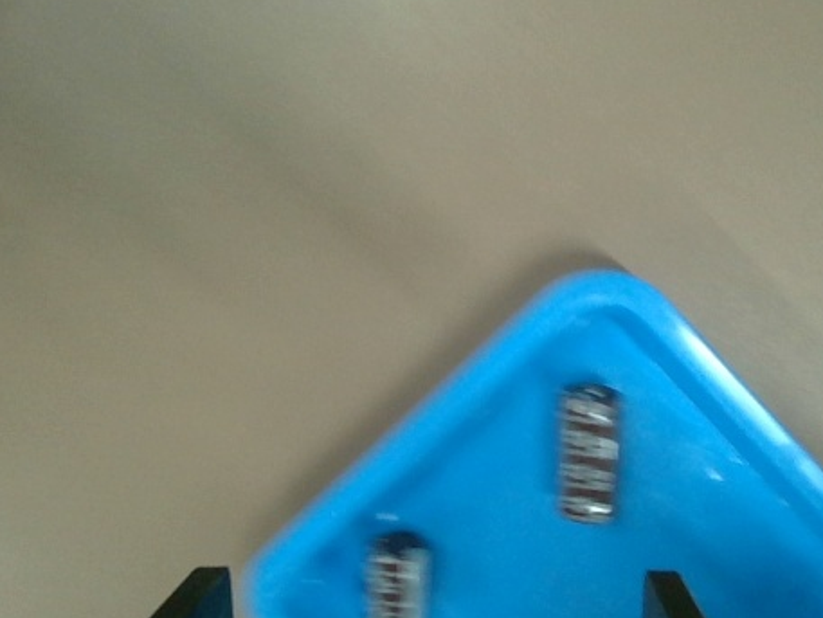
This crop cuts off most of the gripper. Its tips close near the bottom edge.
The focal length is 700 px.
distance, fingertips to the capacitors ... 19 cm
